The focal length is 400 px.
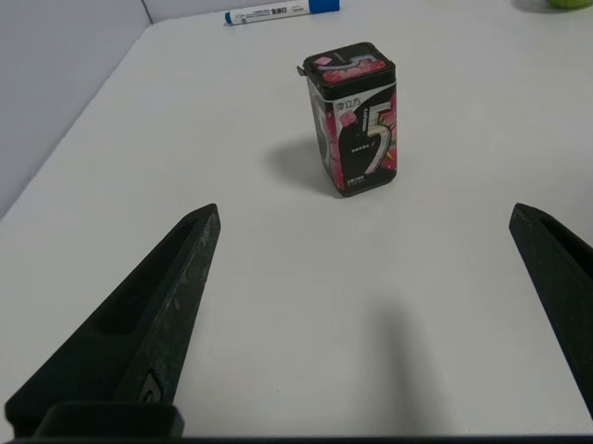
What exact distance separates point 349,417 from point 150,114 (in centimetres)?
33.4

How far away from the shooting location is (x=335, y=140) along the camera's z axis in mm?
228

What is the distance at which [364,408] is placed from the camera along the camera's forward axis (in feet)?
0.57

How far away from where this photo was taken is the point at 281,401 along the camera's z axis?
18.3 centimetres

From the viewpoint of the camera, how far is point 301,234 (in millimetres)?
249

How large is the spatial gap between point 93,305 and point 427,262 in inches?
7.70

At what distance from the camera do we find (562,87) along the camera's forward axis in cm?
30.0

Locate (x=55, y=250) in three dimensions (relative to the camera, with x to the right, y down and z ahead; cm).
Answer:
(-16.4, 1.9, 28.5)

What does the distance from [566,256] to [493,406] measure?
103mm

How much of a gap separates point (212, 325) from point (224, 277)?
3.1cm

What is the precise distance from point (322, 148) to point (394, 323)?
126 mm

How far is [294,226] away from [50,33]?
32.4 centimetres

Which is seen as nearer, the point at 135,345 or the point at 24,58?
the point at 135,345

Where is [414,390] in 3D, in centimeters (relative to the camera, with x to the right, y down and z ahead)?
(5.2, 7.5, 17.3)

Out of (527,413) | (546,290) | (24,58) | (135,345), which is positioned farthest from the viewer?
(24,58)

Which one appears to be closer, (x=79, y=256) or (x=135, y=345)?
(x=135, y=345)

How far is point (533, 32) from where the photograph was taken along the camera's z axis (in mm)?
369

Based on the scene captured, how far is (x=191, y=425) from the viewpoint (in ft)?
0.60

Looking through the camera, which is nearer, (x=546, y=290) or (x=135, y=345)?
(x=135, y=345)

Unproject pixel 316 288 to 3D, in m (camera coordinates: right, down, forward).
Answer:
(0.012, 0.037, 0.220)

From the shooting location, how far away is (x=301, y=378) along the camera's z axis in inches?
7.39

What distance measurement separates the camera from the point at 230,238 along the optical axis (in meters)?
0.26

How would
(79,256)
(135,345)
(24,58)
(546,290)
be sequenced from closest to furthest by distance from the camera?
(135,345) → (546,290) → (79,256) → (24,58)
